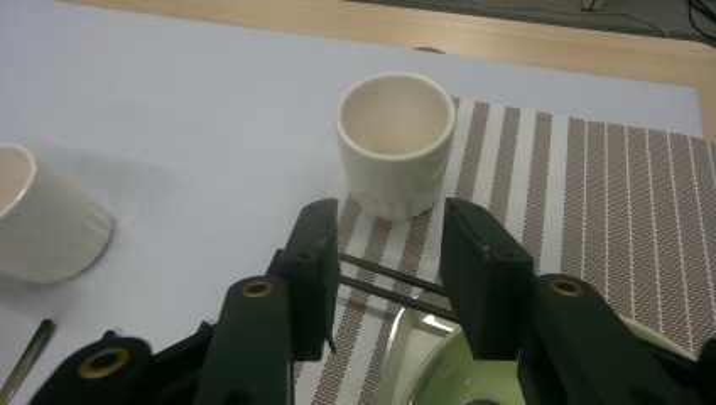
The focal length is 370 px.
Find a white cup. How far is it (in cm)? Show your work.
Position in the image: (395, 108)
Edge pixels: (395, 73), (395, 218)
Span in the image = 218 - 73 = 145 px
Physical span ≈ 8.5 cm
Distance from the camera = focal length × physical span / span in the image = 370 × 8.5 / 145 = 21.7 cm
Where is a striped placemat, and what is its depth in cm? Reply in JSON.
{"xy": [598, 189], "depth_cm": 23.5}
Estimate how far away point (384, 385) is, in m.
0.189
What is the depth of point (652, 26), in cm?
130.3
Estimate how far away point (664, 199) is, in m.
0.228
